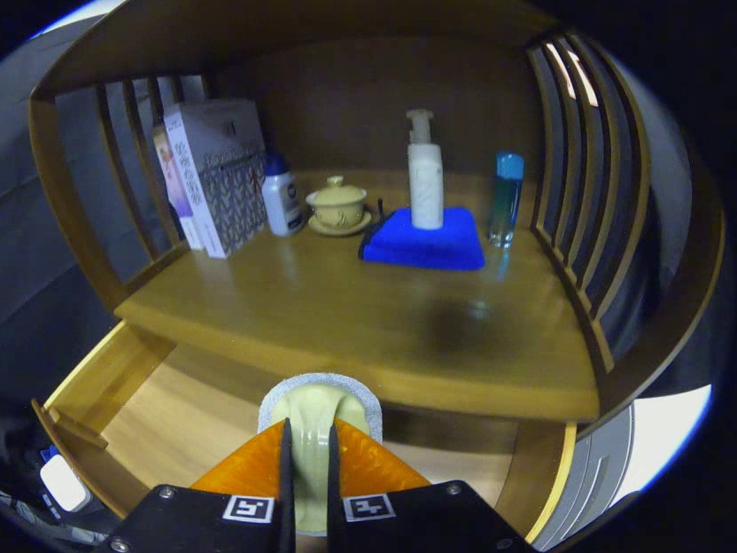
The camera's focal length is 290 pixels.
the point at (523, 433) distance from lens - 22.5 centimeters
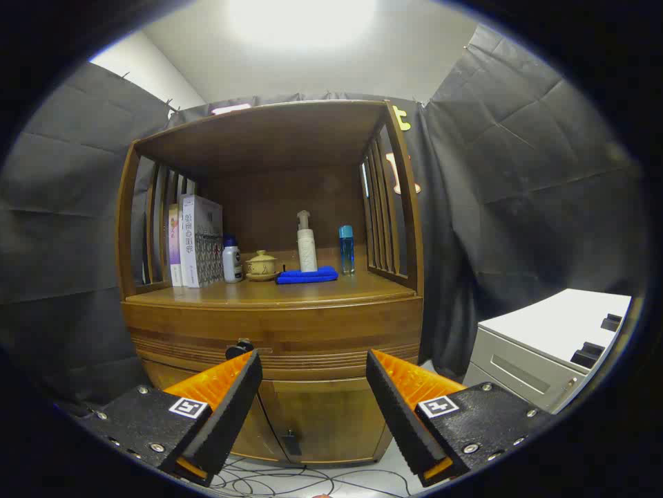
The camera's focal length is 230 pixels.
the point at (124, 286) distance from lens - 29.4 centimeters
